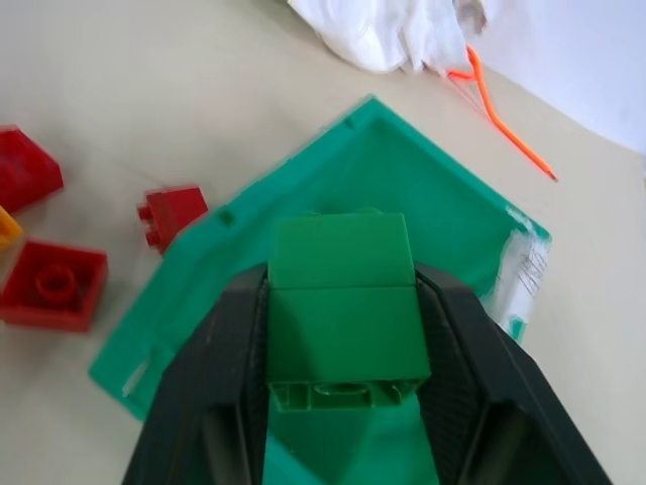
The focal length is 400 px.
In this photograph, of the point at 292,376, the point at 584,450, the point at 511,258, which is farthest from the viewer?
the point at 511,258

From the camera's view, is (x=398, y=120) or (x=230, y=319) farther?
(x=398, y=120)

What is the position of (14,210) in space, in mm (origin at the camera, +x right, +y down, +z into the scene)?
(-139, -14, 181)

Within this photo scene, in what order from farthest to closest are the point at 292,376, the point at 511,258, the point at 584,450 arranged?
the point at 511,258 → the point at 292,376 → the point at 584,450

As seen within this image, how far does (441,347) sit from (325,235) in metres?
0.04

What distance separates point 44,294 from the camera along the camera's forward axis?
15.5cm

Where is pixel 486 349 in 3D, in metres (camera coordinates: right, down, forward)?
(0.027, 0.017, 0.063)

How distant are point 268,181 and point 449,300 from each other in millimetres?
101

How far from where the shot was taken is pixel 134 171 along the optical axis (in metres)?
0.23

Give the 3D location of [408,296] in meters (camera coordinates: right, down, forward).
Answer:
(0.019, 0.011, 0.083)

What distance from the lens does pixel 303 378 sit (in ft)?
0.25

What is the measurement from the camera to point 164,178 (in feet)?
0.78

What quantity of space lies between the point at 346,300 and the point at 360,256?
0.01 m

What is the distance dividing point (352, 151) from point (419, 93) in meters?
0.25

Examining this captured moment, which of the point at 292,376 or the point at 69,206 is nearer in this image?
the point at 292,376

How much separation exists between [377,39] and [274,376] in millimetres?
376

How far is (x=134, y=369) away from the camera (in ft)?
0.41

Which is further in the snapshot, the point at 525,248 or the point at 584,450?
the point at 525,248

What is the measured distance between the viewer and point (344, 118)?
199 millimetres

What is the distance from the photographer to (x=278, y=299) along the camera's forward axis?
0.08 m

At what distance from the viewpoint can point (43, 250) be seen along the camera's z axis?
15.9 cm

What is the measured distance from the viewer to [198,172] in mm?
249
